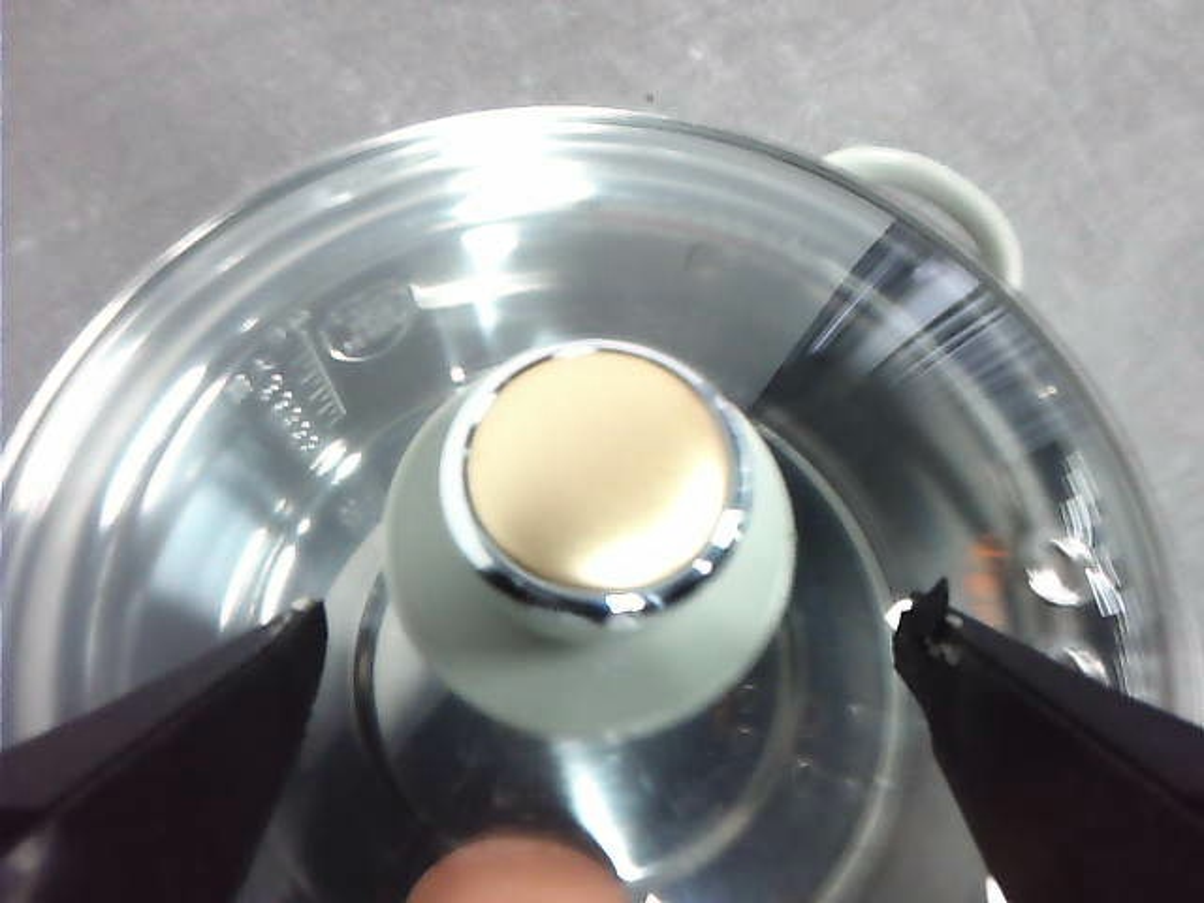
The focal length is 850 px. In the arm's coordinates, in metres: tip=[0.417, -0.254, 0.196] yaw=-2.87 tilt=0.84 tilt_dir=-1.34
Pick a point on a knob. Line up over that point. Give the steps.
Knob: pixel (599, 473)
Spot straight below the gripper: (615, 625)
Offset right in the image ~ -0.004 m
Offset up in the image ~ 0.021 m
Image right, in the arm's axes = (cos(yaw), sin(yaw)) = (cos(-2.87), sin(-2.87)) = (-0.963, -0.268)
Image up, in the arm's axes = (-sin(yaw), cos(yaw)) = (0.268, -0.963)
Move = offset right * image right + offset up * image up = -0.004 * (-0.963, -0.268) + 0.021 * (0.268, -0.963) = (0.009, -0.019) m
Target = tip + move = (0.417, -0.254) + (0.009, -0.019) = (0.426, -0.273) m
Length of the move = sqrt(0.009**2 + (-0.019)**2) = 0.021 m
Lined up already (within 0.02 m)? 0.021 >= 0.02, so no
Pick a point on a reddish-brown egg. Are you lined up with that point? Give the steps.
Reddish-brown egg: pixel (510, 875)
Spot straight below the gripper: (615, 625)
Offset right in the image ~ -0.022 m
Offset up in the image ~ -0.032 m
Image right, in the arm's axes = (cos(yaw), sin(yaw)) = (cos(-2.87), sin(-2.87)) = (-0.963, -0.268)
Image up, in the arm's axes = (-sin(yaw), cos(yaw)) = (0.268, -0.963)
Move = offset right * image right + offset up * image up = -0.022 * (-0.963, -0.268) + (-0.032) * (0.268, -0.963) = (0.013, 0.037) m
Target = tip + move = (0.417, -0.254) + (0.013, 0.037) = (0.430, -0.217) m
Length of the move = sqrt(0.013**2 + 0.037**2) = 0.039 m
Lined up (within 0.02 m)? 0.039 >= 0.02, so no
